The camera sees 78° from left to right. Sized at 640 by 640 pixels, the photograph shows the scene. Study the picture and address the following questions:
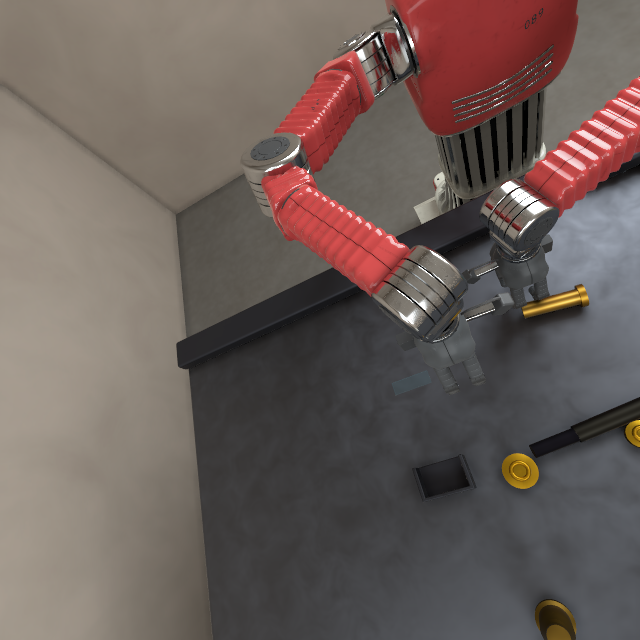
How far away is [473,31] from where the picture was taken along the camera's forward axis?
70.8 centimetres

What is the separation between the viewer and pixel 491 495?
2.179 feet

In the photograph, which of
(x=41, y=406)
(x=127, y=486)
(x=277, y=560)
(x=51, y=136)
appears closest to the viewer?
(x=277, y=560)

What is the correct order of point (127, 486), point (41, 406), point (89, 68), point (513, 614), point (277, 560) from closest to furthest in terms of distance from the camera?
point (513, 614) < point (277, 560) < point (41, 406) < point (127, 486) < point (89, 68)

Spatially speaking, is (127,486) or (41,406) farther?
(127,486)

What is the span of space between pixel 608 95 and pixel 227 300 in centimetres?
192.8

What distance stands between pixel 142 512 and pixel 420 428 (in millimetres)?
1272

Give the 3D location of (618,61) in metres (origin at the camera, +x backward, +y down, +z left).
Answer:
(-1.639, -1.067, -1.232)

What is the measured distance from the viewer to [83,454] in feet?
4.586

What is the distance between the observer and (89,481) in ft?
4.523

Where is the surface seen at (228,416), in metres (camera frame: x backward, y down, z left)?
(-0.946, 0.230, 0.218)

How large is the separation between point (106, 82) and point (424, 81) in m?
1.681

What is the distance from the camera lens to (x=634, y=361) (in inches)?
25.21

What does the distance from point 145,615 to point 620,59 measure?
2799 mm

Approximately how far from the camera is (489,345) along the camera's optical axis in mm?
744

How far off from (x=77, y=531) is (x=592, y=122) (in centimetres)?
164.9

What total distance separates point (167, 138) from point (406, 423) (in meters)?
2.046

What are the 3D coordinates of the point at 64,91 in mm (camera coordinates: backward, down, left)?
(-1812, -1042, 1165)

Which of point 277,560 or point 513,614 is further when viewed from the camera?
point 277,560

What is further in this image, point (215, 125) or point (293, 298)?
point (215, 125)

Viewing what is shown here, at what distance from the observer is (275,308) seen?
3.108ft

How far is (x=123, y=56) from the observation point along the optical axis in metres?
1.745

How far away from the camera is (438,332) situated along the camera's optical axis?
43.0 centimetres
